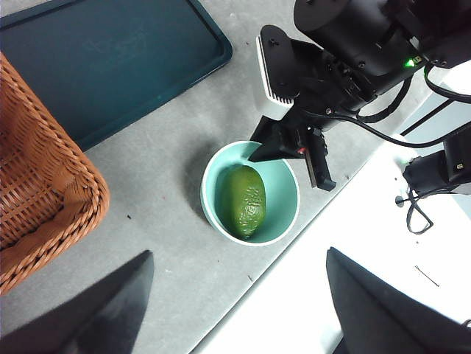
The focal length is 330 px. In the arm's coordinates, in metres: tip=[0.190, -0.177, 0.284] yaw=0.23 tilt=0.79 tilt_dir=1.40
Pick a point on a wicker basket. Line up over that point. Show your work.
Wicker basket: pixel (54, 195)
Spot straight below the gripper: (152, 286)
Gap right in the image ≈ -0.102 m
Gap up in the image ≈ 0.085 m
Image right, in the arm's axes = (cos(yaw), sin(yaw)) = (cos(0.23), sin(0.23)) = (0.974, 0.228)
Image up, in the arm's axes = (-sin(yaw), cos(yaw)) = (-0.228, 0.974)
Move = gap right · image right + gap up · image up = -0.102 · (0.974, 0.228) + 0.085 · (-0.228, 0.974) = (-0.119, 0.060) m
New position = tip + move = (0.190, -0.177) + (-0.119, 0.060) = (0.071, -0.117) m
Length of the move = √((-0.119)² + 0.060²) = 0.133 m
Lined up before moving (within 0.02 m)? 0.133 ≥ 0.02, so no
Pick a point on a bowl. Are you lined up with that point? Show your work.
Bowl: pixel (282, 188)
Spot straight below the gripper: (152, 286)
Gap right in the image ≈ 0.143 m
Gap up in the image ≈ 0.113 m
Image right, in the arm's axes = (cos(yaw), sin(yaw)) = (cos(0.23), sin(0.23)) = (0.974, 0.228)
Image up, in the arm's axes = (-sin(yaw), cos(yaw)) = (-0.228, 0.974)
Move = gap right · image right + gap up · image up = 0.143 · (0.974, 0.228) + 0.113 · (-0.228, 0.974) = (0.114, 0.143) m
New position = tip + move = (0.190, -0.177) + (0.114, 0.143) = (0.304, -0.034) m
Length of the move = √(0.114² + 0.143²) = 0.183 m
Lined up (within 0.02 m)? 0.183 ≥ 0.02, so no
